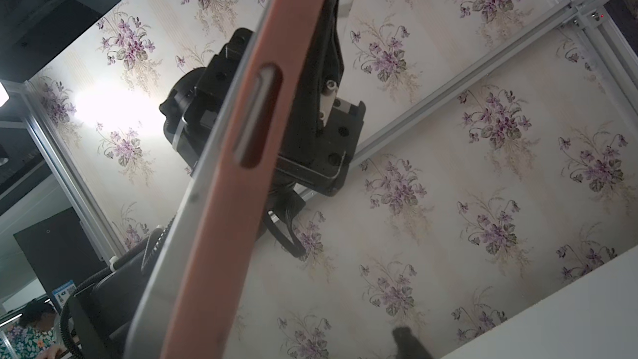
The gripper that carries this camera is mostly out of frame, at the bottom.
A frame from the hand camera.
Q: The soft pink silicone case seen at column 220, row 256, left of the hand or right of it? Reply in plain English.
A: The answer is left.
Q: What distance is the soft pink silicone case from the camera at? A rough figure will do. Reply in plain English.
A: Around 6 cm.
Q: in gripper-cam coordinates, is the soft pink silicone case an up move or a down move? Reply in plain English.
A: Move the hand up.
